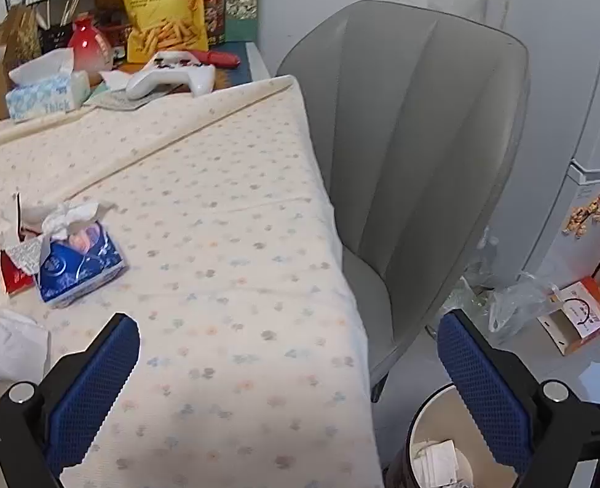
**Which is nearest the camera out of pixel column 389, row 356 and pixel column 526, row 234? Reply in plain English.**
Pretty sure it's pixel column 389, row 356.

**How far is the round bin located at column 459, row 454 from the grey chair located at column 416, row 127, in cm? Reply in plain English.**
Best guess: 65.3 cm.

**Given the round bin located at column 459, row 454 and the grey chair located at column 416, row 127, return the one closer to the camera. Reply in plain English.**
Closer: the grey chair

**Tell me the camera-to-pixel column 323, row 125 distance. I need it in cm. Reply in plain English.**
67.7 cm or so.

